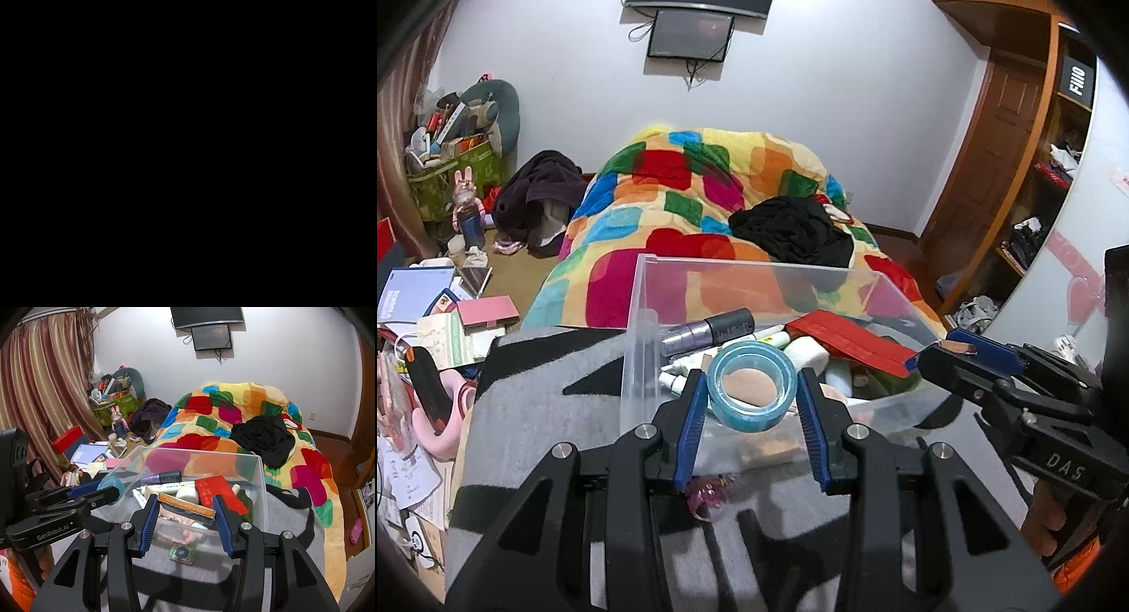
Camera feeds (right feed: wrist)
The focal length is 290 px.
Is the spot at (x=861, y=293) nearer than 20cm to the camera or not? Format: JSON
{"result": false}
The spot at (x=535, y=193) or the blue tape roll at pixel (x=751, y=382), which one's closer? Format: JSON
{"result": "blue tape roll at pixel (x=751, y=382)"}
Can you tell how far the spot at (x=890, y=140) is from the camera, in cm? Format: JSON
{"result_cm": 161.2}
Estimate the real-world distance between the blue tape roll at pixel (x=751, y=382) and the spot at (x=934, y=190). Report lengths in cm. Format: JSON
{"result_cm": 254.1}
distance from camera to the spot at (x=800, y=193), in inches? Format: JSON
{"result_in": 33.3}
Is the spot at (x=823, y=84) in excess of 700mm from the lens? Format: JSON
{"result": true}
